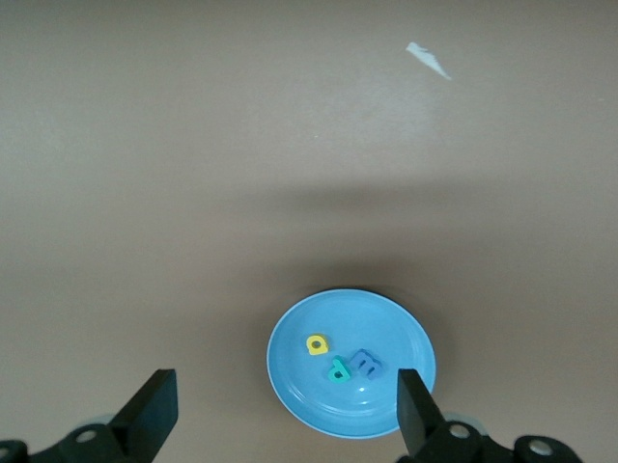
What is the distance between the camera and the point at column 264, row 127, in inches? Roughly is fine. roughly 16 inches
Say how far the white scrap at column 427, row 59 is from the blue plate at column 386, row 324. Answer in inches. Roughly is fine. roughly 11 inches
What's the range from the camera to the white scrap at column 427, row 59, in inches? Roughly is fine. roughly 15 inches
Between the point at column 545, row 426 and the point at column 183, row 413, what's closest to the camera? the point at column 545, row 426
Find the real distance, not the image one, between the point at column 548, row 336 and the point at column 264, row 127. Answer in inches. Roughly is fine. roughly 16 inches
Quick one: depth of the blue plate at column 386, row 324, in inches? Roughly is fine. roughly 17 inches
